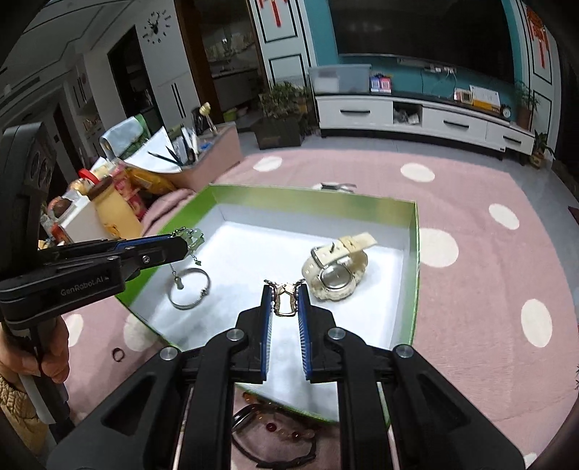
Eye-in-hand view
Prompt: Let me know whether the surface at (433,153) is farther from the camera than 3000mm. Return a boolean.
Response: false

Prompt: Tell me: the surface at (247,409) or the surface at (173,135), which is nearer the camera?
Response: The surface at (247,409) is closest.

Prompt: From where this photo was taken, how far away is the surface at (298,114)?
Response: The surface at (298,114) sits about 1659mm away.

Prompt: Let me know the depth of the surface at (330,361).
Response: The depth is 68mm.

